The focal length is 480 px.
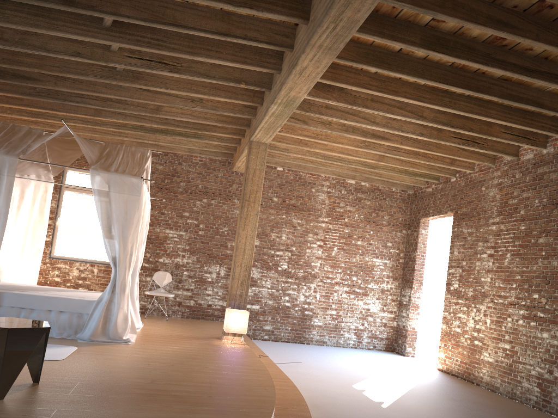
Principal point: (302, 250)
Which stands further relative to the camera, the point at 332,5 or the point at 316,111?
the point at 316,111

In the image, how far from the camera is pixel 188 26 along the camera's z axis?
4624 mm

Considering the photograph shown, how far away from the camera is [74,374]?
4.19 metres

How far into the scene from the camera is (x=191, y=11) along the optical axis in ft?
15.2

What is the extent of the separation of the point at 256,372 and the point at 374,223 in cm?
627

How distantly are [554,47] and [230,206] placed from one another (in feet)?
22.6

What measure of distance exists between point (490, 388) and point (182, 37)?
6.60m

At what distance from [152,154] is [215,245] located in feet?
7.26

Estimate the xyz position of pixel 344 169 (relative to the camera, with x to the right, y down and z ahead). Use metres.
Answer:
(0.86, -1.69, 9.99)

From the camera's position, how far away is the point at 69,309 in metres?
5.97

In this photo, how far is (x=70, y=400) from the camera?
11.3 feet

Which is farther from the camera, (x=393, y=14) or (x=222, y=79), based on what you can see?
(x=222, y=79)

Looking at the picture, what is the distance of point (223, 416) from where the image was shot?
138 inches

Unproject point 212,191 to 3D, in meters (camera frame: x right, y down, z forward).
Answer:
(-1.87, -1.21, 9.92)

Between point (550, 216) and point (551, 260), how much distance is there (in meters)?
0.64

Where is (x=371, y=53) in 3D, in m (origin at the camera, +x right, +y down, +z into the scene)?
(0.72, -2.10, 5.11)

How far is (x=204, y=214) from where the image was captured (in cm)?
986

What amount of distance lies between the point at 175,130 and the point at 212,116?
131cm

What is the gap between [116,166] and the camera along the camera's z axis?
20.7ft

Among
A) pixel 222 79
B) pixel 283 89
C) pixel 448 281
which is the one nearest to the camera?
pixel 283 89

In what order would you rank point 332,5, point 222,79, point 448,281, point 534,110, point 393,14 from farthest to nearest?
point 448,281, point 534,110, point 222,79, point 393,14, point 332,5

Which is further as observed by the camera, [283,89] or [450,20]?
[283,89]

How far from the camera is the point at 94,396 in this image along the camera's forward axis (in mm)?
3605
